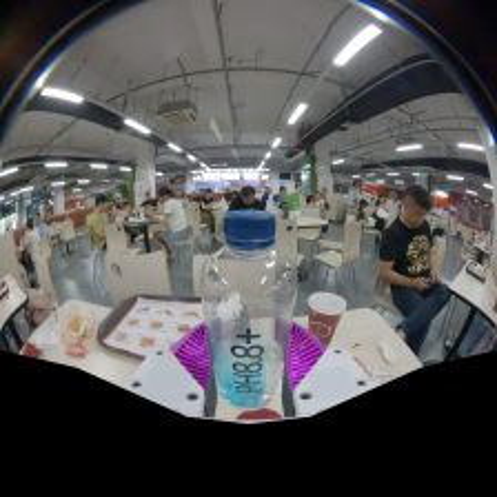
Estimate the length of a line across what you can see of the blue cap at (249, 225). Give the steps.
Actual size: about 1.8 cm
Opposite edges: (249, 211), (249, 249)
Size in pixels = 249 - 211 = 38 px
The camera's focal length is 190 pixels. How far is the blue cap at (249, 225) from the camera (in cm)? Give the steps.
Distance from the camera = focal length * actual size / size in pixels = 190 * 1.8 / 38 = 9.0 cm
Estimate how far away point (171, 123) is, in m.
3.58
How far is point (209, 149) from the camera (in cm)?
688.5
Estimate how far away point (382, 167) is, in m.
5.86
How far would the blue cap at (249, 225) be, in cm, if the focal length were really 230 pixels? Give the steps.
Distance from the camera = focal length * actual size / size in pixels = 230 * 1.8 / 38 = 10.9 cm
